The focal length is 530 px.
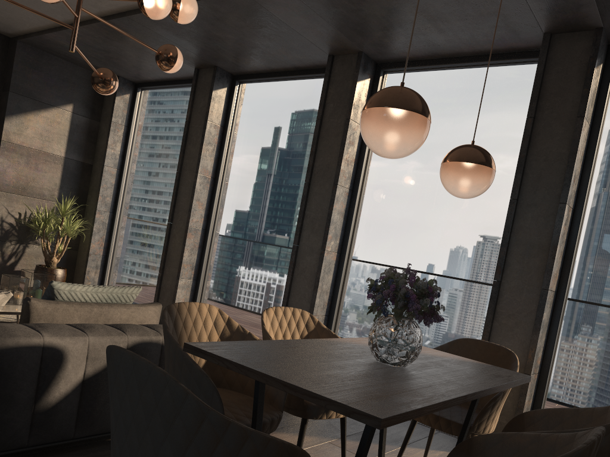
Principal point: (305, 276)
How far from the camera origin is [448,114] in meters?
4.47

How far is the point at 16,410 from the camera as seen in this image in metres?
2.21

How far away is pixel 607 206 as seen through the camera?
3699mm

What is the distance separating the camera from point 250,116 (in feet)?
19.3

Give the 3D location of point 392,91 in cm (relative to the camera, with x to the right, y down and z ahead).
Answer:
(29, -60, 171)

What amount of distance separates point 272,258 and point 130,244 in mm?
2527

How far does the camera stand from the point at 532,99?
3774 mm

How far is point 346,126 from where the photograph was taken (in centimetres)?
473

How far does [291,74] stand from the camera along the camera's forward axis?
5509mm

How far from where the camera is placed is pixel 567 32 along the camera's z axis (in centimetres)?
370

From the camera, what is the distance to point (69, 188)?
7062mm

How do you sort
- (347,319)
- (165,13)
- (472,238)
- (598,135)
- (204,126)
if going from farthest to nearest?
(204,126) > (347,319) > (472,238) > (598,135) > (165,13)

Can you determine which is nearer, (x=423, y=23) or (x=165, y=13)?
(x=165, y=13)

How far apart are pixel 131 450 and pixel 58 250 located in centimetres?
611

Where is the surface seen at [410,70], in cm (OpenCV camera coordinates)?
(95, -185, 472)

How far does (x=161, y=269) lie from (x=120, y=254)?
52.3 inches

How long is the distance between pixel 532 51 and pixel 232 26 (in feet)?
8.29

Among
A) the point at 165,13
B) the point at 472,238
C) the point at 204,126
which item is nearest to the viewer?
the point at 165,13

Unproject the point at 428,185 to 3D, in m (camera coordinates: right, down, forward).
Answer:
(1.06, -0.79, 4.53)

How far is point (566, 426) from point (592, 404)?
1.80m

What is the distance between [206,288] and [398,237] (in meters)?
2.48

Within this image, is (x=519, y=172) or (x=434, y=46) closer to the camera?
(x=519, y=172)
